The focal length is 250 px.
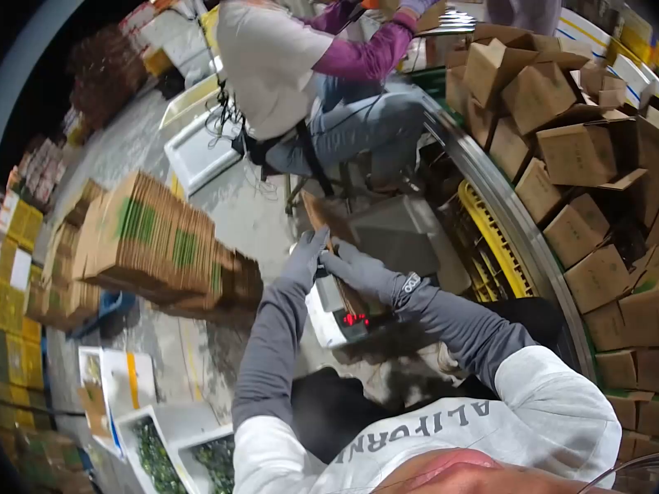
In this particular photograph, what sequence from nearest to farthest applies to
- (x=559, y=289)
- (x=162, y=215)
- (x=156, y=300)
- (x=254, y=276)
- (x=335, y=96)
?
(x=559, y=289) → (x=162, y=215) → (x=156, y=300) → (x=335, y=96) → (x=254, y=276)

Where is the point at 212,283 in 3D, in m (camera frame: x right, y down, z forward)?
(-0.333, 0.102, 0.662)

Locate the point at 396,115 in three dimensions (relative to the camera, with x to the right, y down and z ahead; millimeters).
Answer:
(162, -325, 549)

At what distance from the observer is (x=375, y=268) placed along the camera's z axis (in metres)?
0.394

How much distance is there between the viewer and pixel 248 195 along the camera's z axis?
109.1 centimetres

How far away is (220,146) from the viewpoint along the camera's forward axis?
1.094 meters

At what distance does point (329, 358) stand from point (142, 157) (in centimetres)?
218.1

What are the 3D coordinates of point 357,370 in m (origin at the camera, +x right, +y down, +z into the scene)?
(0.088, 0.392, 0.737)

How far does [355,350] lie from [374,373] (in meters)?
0.099

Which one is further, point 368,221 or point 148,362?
point 148,362

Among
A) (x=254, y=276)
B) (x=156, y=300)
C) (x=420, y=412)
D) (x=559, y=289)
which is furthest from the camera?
(x=254, y=276)

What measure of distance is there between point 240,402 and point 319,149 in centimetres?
61.5

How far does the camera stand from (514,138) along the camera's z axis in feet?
1.254

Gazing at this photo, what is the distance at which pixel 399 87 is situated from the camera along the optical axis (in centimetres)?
62.7

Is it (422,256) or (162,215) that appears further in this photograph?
(422,256)

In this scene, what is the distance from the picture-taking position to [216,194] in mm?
1187

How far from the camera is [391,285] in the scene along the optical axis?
0.370 m

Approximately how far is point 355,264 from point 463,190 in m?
0.373

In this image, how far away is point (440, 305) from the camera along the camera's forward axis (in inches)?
13.28

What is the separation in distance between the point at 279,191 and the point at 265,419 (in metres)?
0.948

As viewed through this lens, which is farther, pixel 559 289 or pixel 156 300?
pixel 156 300

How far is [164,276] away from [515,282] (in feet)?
2.527

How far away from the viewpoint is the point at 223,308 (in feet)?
2.433
